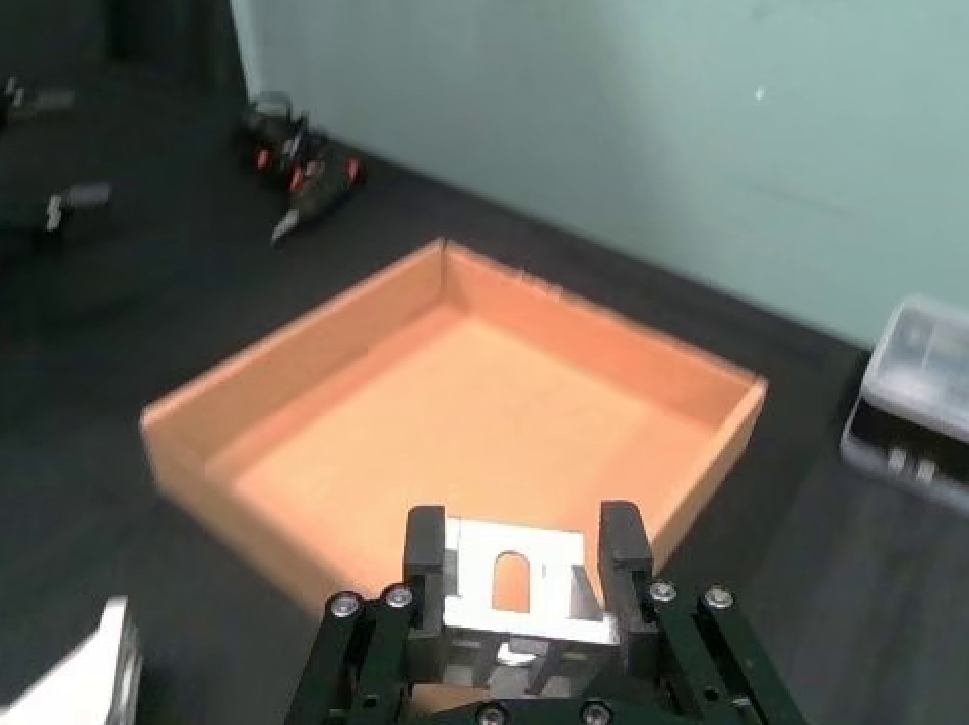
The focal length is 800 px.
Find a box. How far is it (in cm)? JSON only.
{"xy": [458, 384], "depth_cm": 42.4}
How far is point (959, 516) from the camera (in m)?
0.360
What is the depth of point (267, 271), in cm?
51.3
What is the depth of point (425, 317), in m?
0.473
